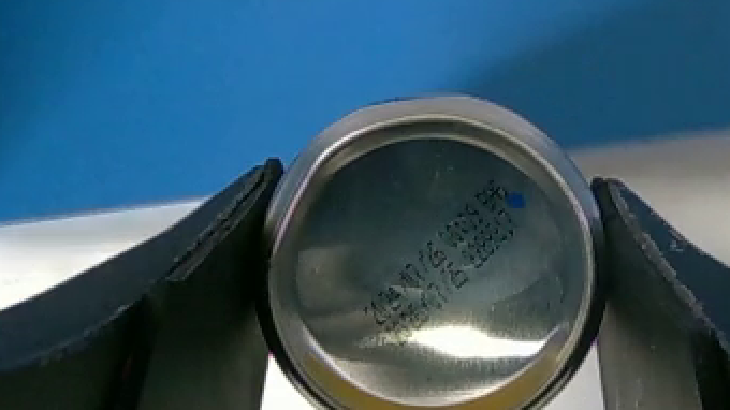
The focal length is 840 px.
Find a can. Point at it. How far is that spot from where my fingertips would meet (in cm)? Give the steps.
Where the fingertips would meet: pixel (442, 193), depth ≈ 14.9 cm
Can: pixel (432, 297), depth ≈ 12.5 cm
Ahead = object depth − fingertip depth = 12.5 − 14.9 = -2.4 cm
Right of the fingertips ≈ -0.1 cm
Down from the fingertips ≈ 1.3 cm
Distance = √(ahead² + right² + down²) = √((-2.4)² + (-0.1)² + 1.3²) = 2.7 cm
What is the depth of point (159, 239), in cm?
11.0
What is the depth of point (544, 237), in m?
0.125
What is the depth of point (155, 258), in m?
0.101
